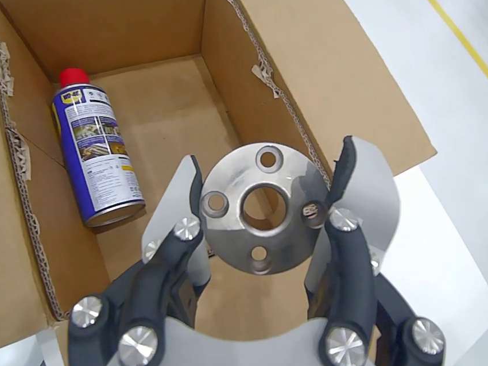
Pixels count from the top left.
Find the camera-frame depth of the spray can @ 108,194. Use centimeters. About 28.3 centimeters
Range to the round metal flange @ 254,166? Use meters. About 0.121 meters
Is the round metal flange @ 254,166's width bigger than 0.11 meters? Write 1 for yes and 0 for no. 0
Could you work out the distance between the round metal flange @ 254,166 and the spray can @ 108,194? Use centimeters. About 22.3 centimeters
